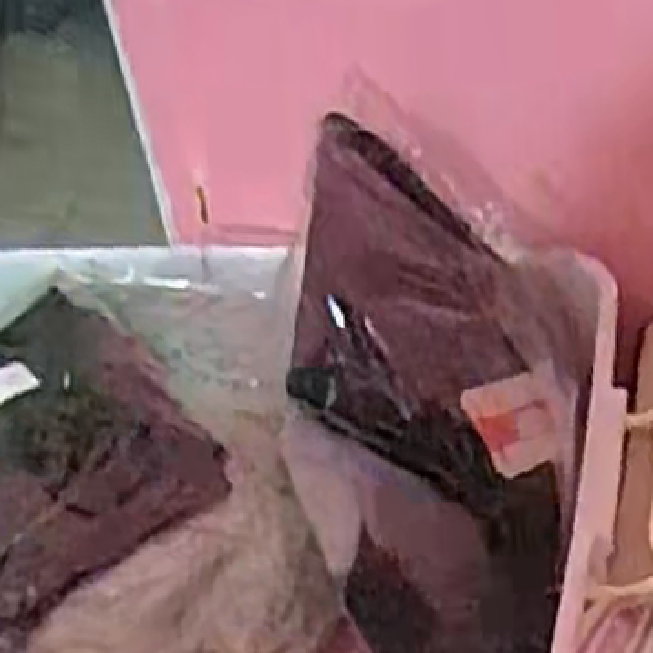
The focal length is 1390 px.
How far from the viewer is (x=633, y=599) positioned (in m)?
0.65

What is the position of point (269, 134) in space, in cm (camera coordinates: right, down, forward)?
(-3.2, -10.8, 79.5)

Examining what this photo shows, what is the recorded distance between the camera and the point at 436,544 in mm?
630

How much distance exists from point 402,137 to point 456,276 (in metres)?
0.10

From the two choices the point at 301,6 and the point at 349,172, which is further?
the point at 349,172

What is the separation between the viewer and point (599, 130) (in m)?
0.78

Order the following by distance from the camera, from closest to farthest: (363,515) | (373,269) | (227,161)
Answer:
1. (363,515)
2. (373,269)
3. (227,161)

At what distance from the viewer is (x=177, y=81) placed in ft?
2.56

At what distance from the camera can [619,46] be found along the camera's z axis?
26.36 inches

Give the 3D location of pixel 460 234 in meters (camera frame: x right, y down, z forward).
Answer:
(0.075, -0.051, 0.779)

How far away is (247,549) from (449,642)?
0.10m

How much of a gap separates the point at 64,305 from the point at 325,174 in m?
0.21

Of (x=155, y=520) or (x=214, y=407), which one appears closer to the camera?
(x=155, y=520)

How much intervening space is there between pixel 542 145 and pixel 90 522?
0.33 m

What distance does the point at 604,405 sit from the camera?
0.71m

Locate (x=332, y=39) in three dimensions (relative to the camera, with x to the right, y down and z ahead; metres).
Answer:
(0.003, -0.134, 0.659)

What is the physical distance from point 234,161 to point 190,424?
19.5cm

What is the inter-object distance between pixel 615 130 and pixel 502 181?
0.279ft

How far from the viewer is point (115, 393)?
29.08 inches

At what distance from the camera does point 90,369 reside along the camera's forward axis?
75.6 cm

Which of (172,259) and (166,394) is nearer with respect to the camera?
(166,394)

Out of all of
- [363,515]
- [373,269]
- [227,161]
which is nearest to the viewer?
[363,515]

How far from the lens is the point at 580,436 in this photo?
685 mm
